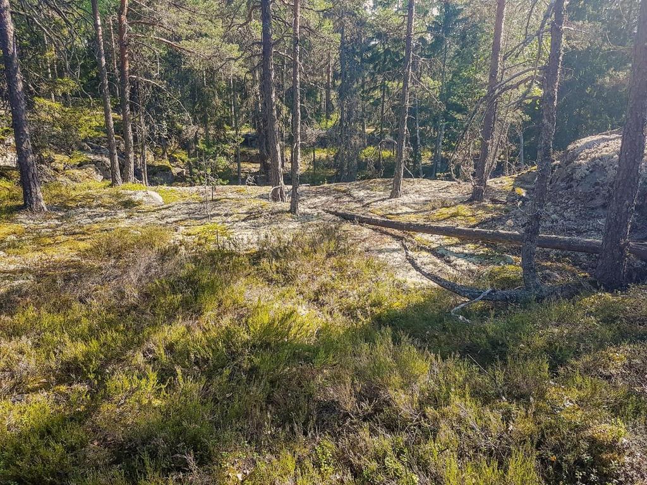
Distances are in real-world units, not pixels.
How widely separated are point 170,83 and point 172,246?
27033mm

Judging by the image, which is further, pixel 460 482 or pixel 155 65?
pixel 155 65

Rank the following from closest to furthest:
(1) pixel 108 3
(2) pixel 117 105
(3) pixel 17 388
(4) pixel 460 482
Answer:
1. (4) pixel 460 482
2. (3) pixel 17 388
3. (1) pixel 108 3
4. (2) pixel 117 105

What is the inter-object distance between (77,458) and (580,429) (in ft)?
15.0

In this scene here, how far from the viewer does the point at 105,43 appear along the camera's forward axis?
57.6 ft

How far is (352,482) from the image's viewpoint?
2682mm

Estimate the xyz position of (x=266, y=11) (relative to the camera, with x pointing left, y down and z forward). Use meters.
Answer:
(2.06, -8.41, 11.73)

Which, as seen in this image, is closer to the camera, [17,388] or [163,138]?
[17,388]

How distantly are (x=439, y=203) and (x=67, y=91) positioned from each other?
1727 cm

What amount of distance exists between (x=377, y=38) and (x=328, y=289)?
2763 centimetres

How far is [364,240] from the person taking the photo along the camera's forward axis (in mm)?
9844

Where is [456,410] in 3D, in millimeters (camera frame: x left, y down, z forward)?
(-1340, 1696, 3246)

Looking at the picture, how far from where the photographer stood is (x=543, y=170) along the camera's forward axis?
19.1ft

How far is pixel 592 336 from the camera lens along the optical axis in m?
4.46

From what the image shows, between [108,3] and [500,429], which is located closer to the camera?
[500,429]

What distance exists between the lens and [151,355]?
14.3 feet

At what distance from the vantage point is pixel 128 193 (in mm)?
13023

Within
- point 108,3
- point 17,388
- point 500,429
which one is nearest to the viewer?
point 500,429

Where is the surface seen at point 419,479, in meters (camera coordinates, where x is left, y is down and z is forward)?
(-0.78, 1.94, 2.63)

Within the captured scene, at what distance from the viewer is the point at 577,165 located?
12477mm

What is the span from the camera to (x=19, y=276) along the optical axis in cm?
586

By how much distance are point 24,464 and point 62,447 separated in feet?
0.89

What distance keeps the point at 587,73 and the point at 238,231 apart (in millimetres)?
33588
